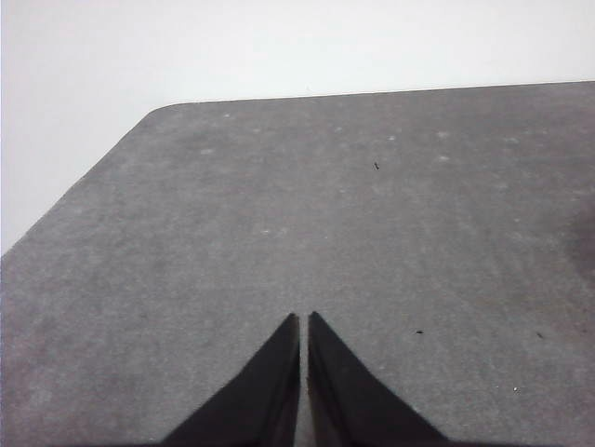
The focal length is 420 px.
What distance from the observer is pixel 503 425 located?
215mm

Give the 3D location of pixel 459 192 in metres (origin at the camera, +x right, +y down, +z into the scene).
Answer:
(0.151, -0.031, 0.411)

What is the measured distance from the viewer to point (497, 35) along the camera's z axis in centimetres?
64.1

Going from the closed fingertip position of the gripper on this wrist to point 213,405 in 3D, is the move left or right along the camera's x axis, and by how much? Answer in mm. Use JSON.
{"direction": "left", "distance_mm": 18}

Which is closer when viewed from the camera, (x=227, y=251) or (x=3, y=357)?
(x=3, y=357)

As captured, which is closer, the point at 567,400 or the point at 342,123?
the point at 567,400

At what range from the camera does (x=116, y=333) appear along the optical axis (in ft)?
0.927

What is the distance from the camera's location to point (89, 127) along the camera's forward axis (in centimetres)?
72.4

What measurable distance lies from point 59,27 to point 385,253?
24.62 inches

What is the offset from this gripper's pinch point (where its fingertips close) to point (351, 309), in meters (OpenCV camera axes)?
(0.031, 0.029, 0.165)

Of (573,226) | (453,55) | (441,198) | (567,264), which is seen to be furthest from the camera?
(453,55)

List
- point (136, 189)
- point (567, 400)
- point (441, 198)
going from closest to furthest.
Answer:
point (567, 400)
point (441, 198)
point (136, 189)

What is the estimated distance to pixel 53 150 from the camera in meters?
0.746

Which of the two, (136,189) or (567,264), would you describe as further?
(136,189)

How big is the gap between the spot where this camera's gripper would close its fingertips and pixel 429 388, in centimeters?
14.5

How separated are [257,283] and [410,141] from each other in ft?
0.989

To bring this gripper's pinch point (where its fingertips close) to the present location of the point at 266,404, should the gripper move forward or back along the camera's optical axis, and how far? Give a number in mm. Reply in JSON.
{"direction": "back", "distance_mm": 47}

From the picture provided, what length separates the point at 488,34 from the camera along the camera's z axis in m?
0.640

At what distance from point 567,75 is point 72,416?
2.553 feet

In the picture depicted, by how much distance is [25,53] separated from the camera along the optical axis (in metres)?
0.662

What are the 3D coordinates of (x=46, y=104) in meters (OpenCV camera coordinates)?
(-0.429, -0.198, 0.705)

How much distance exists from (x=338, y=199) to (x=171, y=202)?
16.8cm

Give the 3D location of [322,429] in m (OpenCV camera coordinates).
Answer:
(0.004, 0.048, 0.098)

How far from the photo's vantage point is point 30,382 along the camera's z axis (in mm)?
254

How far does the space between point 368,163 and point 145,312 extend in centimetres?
28.8

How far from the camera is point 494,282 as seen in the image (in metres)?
0.303

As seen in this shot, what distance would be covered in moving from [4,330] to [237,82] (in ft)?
1.657
